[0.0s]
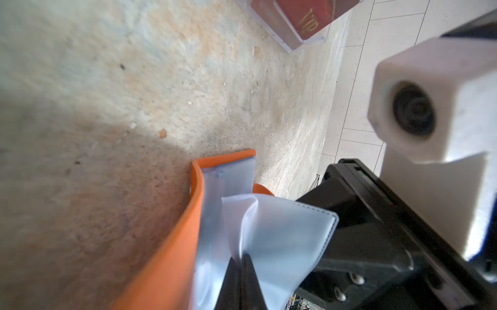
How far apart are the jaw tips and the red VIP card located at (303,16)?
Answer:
6.3 inches
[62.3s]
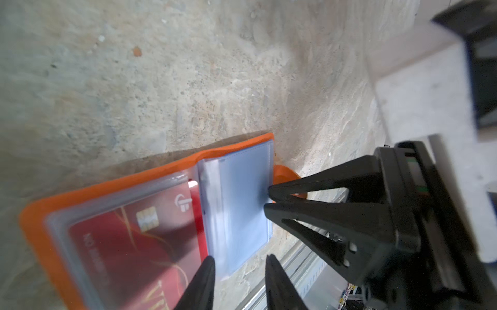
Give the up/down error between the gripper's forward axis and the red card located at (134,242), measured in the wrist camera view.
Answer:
up 0.8 inches
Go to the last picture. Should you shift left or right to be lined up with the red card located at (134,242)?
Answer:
left
